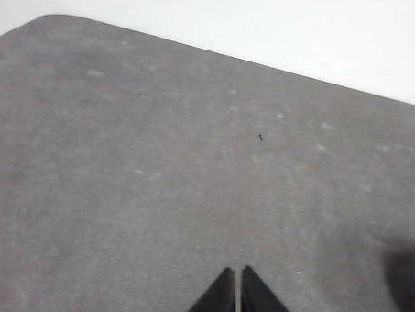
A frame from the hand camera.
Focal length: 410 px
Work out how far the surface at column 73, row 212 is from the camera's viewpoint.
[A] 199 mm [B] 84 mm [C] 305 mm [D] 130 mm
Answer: [C]
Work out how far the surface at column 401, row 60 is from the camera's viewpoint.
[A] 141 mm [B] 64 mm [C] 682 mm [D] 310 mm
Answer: [C]
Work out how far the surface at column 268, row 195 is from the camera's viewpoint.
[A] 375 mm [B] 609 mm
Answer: [A]
